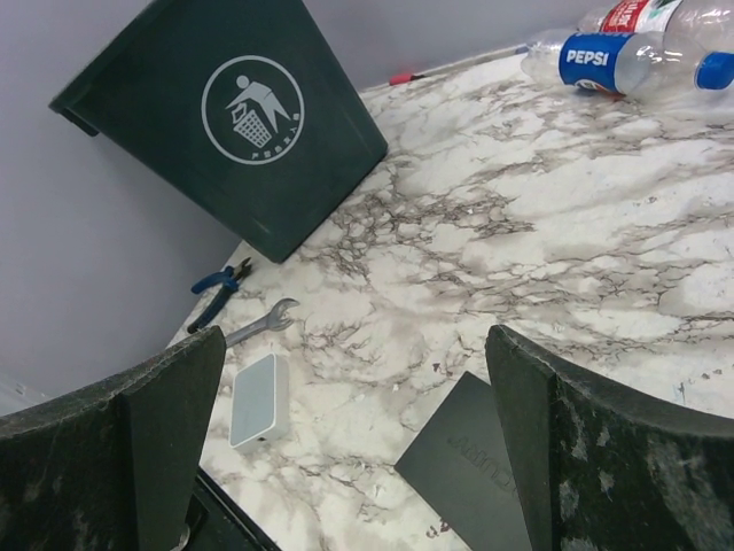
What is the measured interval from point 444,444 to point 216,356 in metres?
0.252

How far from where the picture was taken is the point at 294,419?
0.490 metres

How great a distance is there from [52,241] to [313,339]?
0.443 metres

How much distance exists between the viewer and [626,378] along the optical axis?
32.4 centimetres

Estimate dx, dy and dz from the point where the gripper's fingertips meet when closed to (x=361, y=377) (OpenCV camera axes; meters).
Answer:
(-0.003, 0.083, 0.321)

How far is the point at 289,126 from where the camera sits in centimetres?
59.5

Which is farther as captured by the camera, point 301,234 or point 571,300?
point 301,234

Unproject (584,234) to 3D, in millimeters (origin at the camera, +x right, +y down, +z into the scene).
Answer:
(199, -41, 416)

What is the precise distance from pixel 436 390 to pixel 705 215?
0.874 feet

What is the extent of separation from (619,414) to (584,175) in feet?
1.448

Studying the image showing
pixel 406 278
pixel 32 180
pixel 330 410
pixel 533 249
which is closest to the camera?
pixel 533 249

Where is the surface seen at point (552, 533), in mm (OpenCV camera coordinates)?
(39, 55, 96)

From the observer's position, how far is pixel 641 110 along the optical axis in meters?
0.464

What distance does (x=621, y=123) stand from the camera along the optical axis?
471 millimetres

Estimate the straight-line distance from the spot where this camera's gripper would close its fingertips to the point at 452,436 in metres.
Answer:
0.234

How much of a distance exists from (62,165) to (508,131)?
643mm

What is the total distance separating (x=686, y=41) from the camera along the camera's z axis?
43.7 centimetres

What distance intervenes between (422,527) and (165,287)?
61.8 centimetres

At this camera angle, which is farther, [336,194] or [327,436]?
[336,194]

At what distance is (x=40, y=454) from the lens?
68mm

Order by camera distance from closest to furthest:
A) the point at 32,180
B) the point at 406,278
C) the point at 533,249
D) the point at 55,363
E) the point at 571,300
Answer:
1. the point at 571,300
2. the point at 533,249
3. the point at 406,278
4. the point at 32,180
5. the point at 55,363

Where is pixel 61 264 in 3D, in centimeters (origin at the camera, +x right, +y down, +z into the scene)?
(-47.1, -2.2, 67.7)

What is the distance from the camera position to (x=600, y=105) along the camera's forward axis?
503 mm

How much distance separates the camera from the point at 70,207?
0.676 meters

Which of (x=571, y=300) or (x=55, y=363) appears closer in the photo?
(x=571, y=300)

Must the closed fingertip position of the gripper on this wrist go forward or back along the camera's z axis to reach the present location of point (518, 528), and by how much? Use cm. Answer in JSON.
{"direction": "forward", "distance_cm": 13.7}

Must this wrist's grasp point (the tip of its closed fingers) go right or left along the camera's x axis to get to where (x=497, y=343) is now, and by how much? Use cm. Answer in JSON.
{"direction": "right", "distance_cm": 4.4}
